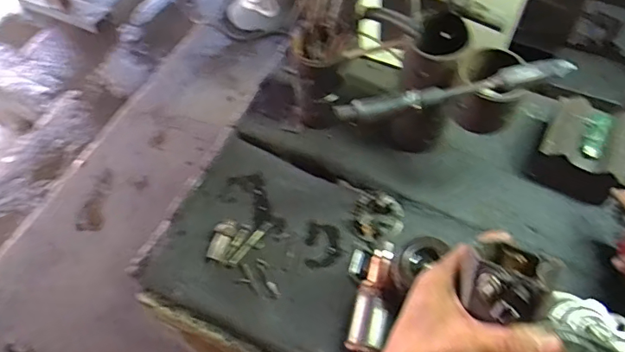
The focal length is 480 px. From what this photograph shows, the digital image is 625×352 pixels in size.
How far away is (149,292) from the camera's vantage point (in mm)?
743

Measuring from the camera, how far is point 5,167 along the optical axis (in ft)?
7.76

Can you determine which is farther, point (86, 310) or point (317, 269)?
point (86, 310)

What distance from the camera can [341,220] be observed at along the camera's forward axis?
0.76 metres

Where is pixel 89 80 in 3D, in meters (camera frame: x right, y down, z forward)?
(-1.141, -0.497, 2.507)

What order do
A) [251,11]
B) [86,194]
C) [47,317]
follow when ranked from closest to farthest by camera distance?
1. [47,317]
2. [86,194]
3. [251,11]

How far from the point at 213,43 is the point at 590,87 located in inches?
66.25

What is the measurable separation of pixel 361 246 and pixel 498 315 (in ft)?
1.31

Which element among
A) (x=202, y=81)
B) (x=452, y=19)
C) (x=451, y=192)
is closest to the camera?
(x=452, y=19)

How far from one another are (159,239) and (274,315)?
0.21m

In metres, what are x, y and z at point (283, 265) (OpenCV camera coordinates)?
(-0.043, 0.131, 0.743)

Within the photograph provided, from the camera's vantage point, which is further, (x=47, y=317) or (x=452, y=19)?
(x=47, y=317)

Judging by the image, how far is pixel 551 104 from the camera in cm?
74.4

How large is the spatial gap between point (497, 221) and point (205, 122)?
4.837 ft

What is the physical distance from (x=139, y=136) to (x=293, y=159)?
4.357 feet

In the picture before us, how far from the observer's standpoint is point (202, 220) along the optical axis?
0.78m

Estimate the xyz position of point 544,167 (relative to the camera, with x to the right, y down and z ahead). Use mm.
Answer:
(367, -14, 750)

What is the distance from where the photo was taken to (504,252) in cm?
41.0

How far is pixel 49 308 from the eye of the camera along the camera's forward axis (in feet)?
5.43

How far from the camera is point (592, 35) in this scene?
143.5 cm

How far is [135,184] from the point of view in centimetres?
185.9

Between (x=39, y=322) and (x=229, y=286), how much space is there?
3.944 feet
